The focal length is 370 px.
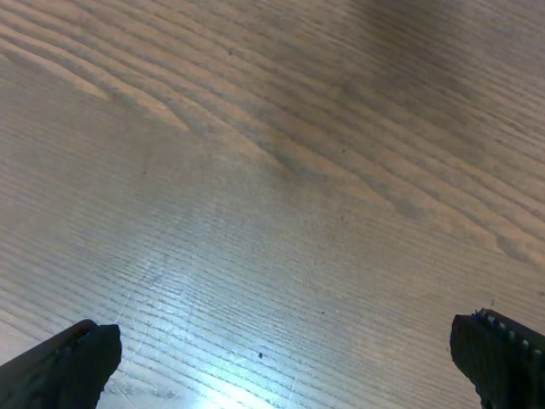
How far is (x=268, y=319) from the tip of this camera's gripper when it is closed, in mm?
180

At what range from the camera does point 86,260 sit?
267mm

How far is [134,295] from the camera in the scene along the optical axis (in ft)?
0.878

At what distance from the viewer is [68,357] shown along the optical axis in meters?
0.079

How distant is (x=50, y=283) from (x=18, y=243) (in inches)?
1.43

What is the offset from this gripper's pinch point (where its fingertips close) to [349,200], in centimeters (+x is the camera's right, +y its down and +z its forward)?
(5.4, -3.7, 17.2)

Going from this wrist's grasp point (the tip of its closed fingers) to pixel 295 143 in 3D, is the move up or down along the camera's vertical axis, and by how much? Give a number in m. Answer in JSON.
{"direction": "up", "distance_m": 0.078}

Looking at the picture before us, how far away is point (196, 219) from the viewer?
0.267 meters

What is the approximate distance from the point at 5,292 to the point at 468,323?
0.986 ft

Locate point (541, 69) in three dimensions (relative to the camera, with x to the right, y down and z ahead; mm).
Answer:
(201, -101, 266)

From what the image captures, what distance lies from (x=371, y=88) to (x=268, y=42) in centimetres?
8.2

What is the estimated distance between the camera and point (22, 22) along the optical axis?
0.265 m

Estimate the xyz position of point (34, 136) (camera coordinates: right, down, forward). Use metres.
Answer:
(-0.170, -0.048, 0.266)

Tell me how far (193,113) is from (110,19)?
89mm

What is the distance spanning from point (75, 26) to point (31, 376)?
0.889ft

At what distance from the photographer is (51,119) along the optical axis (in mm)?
266

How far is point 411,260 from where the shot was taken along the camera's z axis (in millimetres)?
267

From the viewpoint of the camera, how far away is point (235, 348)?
268 millimetres

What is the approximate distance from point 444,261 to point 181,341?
0.201 m

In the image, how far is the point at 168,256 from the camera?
0.877ft

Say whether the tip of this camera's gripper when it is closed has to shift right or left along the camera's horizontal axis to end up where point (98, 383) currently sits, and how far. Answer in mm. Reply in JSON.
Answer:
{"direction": "left", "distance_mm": 46}

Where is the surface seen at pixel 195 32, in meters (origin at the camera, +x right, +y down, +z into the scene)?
(-0.055, -0.124, 0.266)
